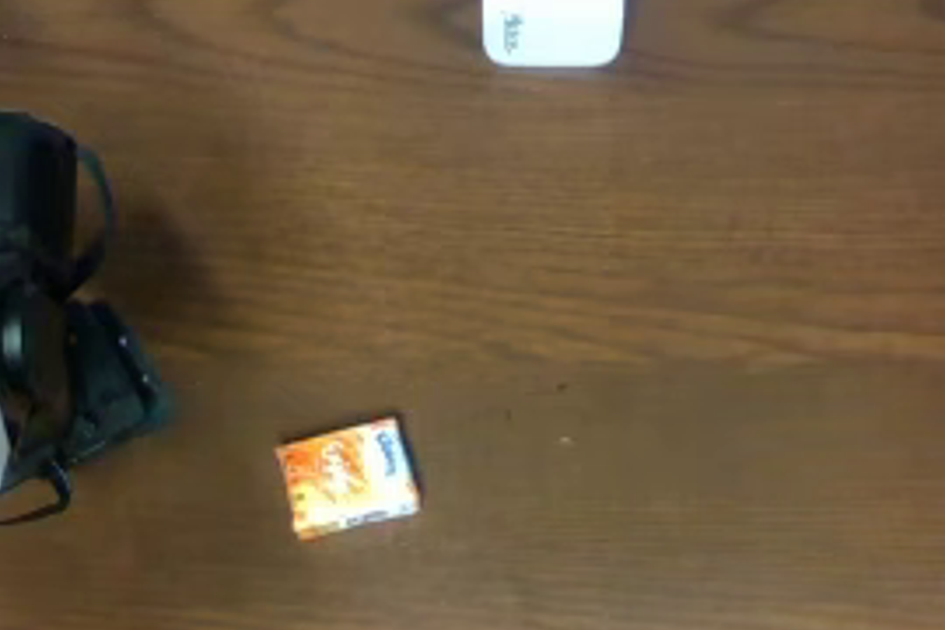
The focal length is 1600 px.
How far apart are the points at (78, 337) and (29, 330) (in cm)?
16.7
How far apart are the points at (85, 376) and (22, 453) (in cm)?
6.4
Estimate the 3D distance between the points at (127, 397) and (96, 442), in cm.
2.5
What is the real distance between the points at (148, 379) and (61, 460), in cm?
5.9
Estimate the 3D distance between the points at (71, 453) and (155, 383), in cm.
5.5
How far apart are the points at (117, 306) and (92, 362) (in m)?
0.043
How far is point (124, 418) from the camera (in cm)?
73.2
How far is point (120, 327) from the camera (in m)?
0.763
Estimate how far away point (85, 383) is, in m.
0.731
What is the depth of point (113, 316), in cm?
76.3
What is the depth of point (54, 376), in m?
0.599
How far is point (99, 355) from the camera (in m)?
0.733
